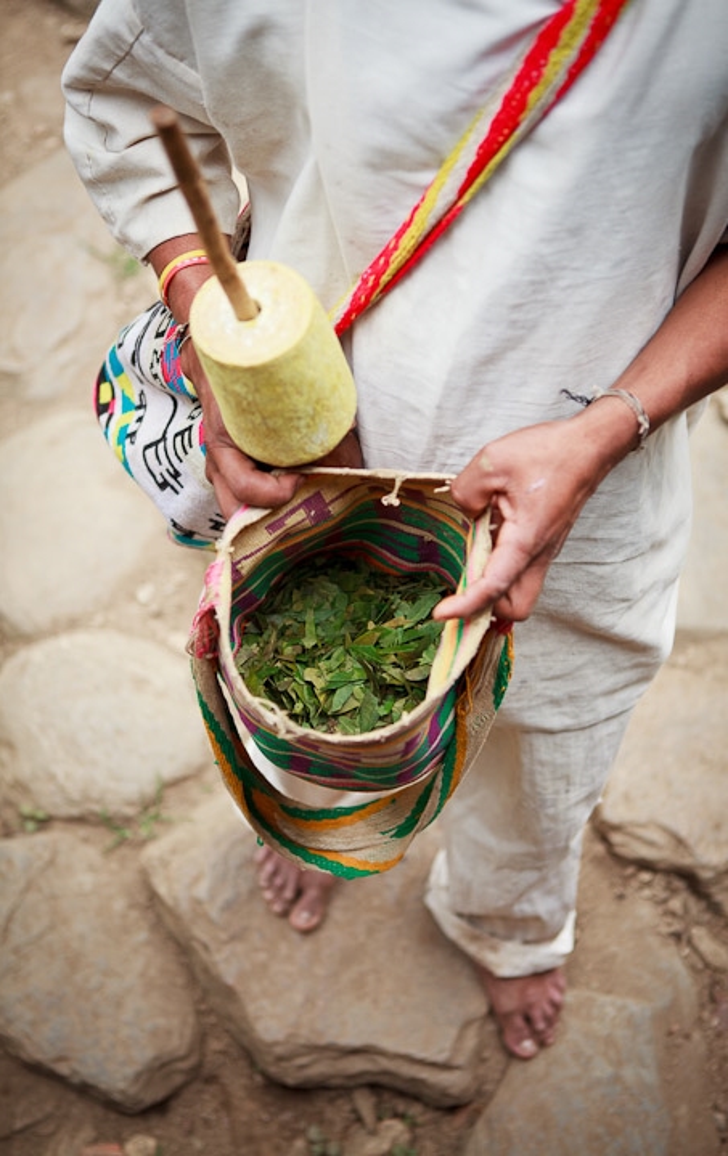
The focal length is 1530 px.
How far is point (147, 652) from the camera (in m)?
2.019
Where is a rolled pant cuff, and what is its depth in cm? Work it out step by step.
Pixel: (489, 944)
Edge pixels: (425, 898), (555, 967)
Size in pixels = √((555 - 425)² + (967 - 898)²) = 147 px
Actual size ≈ 16.7 cm
Distance = focal length × actual size / size in pixels = 1530 × 16.7 / 147 = 173.8 cm
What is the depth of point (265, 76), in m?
1.171
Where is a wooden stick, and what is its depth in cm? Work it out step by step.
Pixel: (203, 211)
Edge pixels: (159, 105), (248, 320)
Size in pixels = √((248 - 159)² + (320 - 105)²) = 233 px
Actual size ≈ 15.2 cm
Distance = focal length × actual size / size in pixels = 1530 × 15.2 / 233 = 99.8 cm
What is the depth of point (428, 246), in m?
1.148
